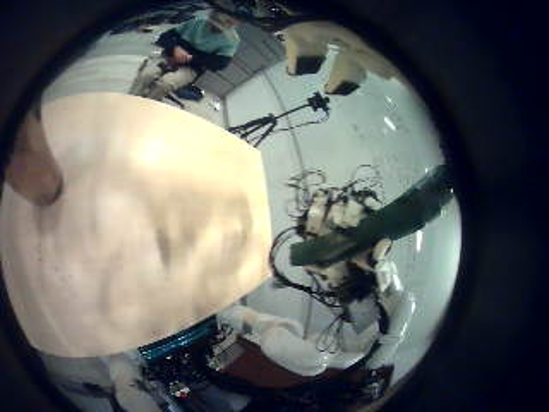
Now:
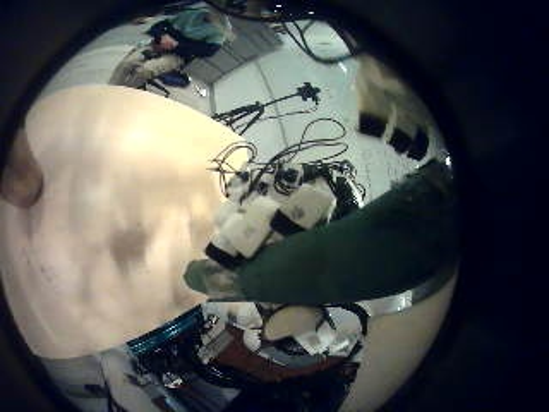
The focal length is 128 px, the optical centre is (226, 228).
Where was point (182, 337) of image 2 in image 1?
[194, 346]
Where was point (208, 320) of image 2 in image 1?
[222, 330]
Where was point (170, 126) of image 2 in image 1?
[192, 138]
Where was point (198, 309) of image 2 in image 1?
[213, 320]
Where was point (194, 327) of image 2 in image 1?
[207, 337]
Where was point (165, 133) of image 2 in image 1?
[188, 145]
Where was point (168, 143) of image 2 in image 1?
[191, 155]
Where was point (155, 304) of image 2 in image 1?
[173, 311]
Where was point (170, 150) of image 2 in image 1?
[193, 161]
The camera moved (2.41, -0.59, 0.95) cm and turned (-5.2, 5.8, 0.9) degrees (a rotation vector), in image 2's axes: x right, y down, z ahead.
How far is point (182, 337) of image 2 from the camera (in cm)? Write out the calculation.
Same point in image 1: (194, 346)
Lens distortion: too large to triangulate
Depth ≈ 41.5 cm
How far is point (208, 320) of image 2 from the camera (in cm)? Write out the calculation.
Same point in image 1: (222, 330)
Lens distortion: too large to triangulate
Depth ≈ 49.7 cm
